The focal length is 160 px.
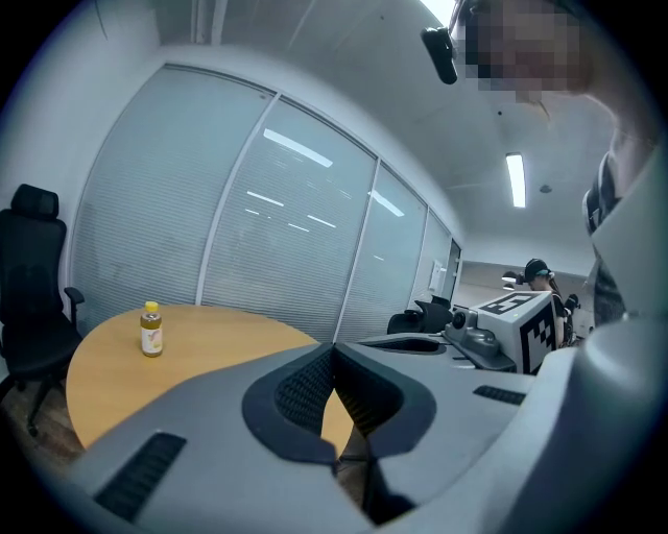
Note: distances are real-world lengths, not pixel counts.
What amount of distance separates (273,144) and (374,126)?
1204 millimetres

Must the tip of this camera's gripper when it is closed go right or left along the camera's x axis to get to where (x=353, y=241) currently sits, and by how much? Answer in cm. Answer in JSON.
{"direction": "right", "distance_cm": 17.0}

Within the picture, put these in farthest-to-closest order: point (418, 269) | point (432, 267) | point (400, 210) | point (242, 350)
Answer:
point (432, 267)
point (418, 269)
point (400, 210)
point (242, 350)

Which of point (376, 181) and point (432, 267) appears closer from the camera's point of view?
point (376, 181)

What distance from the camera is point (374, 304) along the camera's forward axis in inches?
63.61

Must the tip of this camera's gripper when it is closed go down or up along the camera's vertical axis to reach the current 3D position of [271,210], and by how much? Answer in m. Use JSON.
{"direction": "up", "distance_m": 0.443}

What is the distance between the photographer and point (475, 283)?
10.112 feet

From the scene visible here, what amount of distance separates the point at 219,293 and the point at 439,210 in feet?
10.064

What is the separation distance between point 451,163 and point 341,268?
2.858 meters

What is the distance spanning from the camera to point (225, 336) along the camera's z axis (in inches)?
23.42

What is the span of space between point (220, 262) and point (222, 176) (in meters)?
0.540

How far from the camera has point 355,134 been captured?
122.1 cm

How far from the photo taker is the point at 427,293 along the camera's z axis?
228.3cm

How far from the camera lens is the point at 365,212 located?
4.617 ft

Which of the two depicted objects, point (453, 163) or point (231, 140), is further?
point (453, 163)

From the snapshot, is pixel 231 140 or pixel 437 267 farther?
pixel 437 267

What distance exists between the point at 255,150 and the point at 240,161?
5.20 inches

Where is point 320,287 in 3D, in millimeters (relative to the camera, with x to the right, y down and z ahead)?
(-98, 156, 1257)

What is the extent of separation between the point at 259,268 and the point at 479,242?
14.148 ft

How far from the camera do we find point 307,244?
115.5cm

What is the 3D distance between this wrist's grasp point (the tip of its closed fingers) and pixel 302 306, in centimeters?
113.2

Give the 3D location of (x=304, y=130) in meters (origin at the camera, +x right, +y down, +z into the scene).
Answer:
(-0.228, -1.085, 1.006)

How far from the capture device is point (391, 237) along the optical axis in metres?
1.647

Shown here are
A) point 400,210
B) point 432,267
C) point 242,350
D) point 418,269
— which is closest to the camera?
point 242,350

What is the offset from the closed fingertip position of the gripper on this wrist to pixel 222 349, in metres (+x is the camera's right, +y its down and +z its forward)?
(-0.433, 0.263, 0.387)

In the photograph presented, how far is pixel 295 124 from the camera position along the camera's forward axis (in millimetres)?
965

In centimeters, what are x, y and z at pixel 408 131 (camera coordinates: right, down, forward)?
(104.3, -188.8, 166.1)
